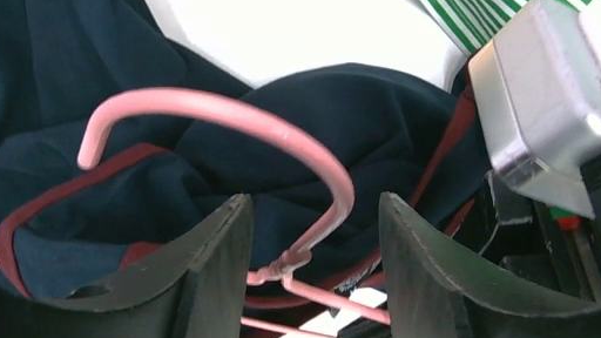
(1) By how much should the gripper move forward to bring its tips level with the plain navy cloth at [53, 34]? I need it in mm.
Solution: ~148 mm
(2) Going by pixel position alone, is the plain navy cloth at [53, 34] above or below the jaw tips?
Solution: Above
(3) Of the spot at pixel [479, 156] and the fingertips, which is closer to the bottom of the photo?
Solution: The fingertips
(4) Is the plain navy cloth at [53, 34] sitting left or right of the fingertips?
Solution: Left
